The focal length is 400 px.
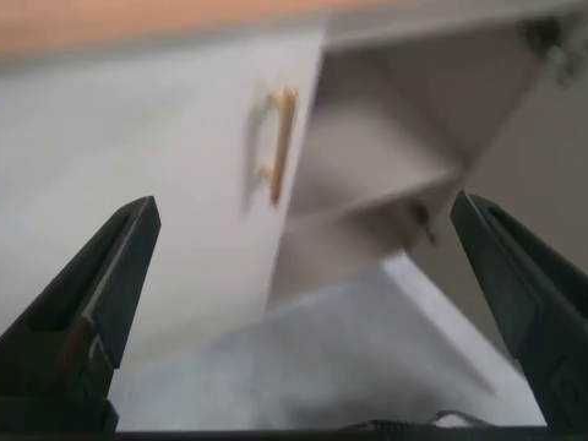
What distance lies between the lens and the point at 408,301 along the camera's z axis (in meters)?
0.904

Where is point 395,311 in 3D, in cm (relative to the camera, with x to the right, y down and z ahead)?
(22.1, 20.1, 88.5)

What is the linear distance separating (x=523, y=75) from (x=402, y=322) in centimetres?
54.2

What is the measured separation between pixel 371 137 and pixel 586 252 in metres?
0.337

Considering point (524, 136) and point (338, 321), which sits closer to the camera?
point (524, 136)

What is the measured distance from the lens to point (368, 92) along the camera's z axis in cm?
71.4

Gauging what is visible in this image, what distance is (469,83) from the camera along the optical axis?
59.8 cm

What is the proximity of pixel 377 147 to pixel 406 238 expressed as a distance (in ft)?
0.925

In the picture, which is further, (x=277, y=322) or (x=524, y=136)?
(x=277, y=322)

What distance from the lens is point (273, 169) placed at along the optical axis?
361mm

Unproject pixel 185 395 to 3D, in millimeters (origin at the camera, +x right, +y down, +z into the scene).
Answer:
(-203, 327, 735)

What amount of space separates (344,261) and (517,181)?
0.345 metres

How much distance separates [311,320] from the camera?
846 millimetres

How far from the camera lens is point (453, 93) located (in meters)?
0.629

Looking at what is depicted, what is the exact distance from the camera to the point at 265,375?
2.532 ft

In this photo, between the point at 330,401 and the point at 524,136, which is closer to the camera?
the point at 524,136

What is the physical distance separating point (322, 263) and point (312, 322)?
0.138 meters

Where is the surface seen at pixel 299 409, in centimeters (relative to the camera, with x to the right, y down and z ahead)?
(1.0, 35.6, 74.6)

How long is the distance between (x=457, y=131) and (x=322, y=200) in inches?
10.32

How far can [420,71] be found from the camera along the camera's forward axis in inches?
26.66

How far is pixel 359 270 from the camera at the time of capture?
2.648ft
